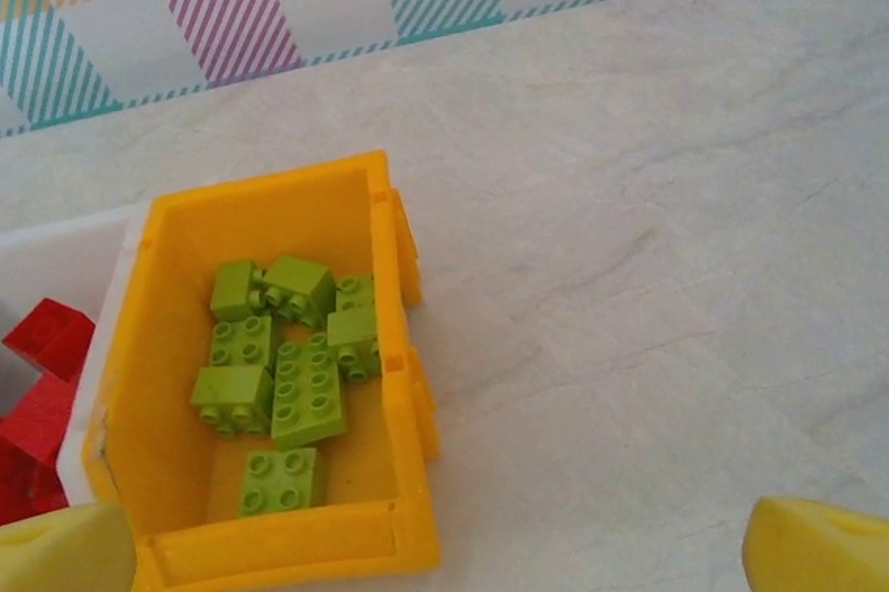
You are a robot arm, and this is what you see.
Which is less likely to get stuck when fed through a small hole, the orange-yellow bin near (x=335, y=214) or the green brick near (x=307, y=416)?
the green brick
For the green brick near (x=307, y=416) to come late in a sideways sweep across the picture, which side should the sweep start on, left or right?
right
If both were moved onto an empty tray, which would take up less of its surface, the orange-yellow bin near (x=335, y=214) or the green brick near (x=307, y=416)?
the green brick
